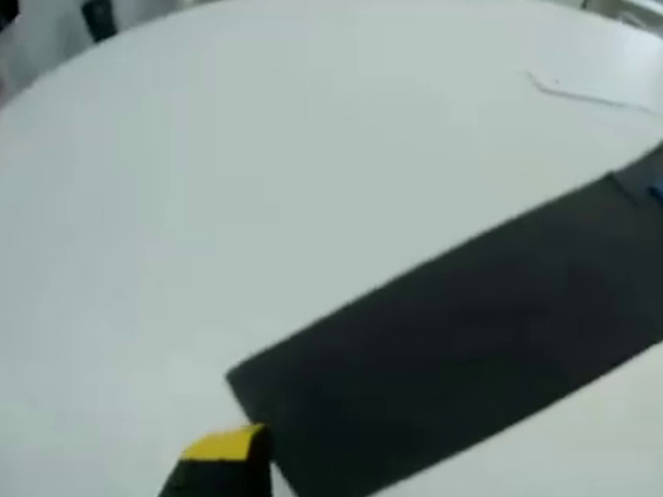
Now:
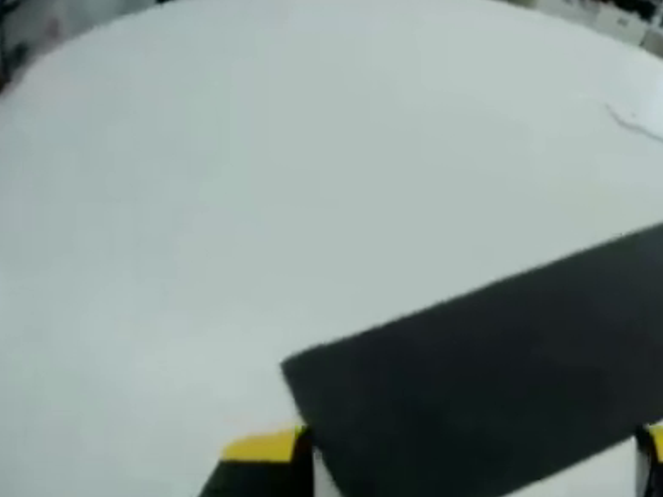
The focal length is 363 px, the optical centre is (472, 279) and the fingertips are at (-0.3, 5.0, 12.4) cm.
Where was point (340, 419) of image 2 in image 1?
[281, 415]
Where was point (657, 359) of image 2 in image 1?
[587, 324]
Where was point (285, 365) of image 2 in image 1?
[229, 375]
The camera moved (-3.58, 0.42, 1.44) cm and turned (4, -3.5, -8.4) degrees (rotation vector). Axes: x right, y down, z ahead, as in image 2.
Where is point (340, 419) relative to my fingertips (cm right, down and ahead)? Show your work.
Same point in image 1: (281, 415)
Lens distortion: too large to triangulate
Depth ≈ 13.2 cm
Right of the camera ≈ -5.3 cm
Down from the camera ≈ 5.6 cm
From the fingertips = (right, down, depth) - fingertips = (-5.3, 5.6, 13.2) - (-0.3, 5.0, 12.4) = (-5.0, 0.6, 0.8) cm
Between the fingers? no
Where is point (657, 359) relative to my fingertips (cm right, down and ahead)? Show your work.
Same point in image 1: (587, 324)
Lens distortion: too large to triangulate
Depth ≈ 18.9 cm
Right of the camera ≈ 10.8 cm
Down from the camera ≈ 4.7 cm
From the fingertips = (right, down, depth) - fingertips = (10.8, 4.7, 18.9) - (-0.3, 5.0, 12.4) = (11.1, -0.3, 6.5) cm
Between the fingers? no
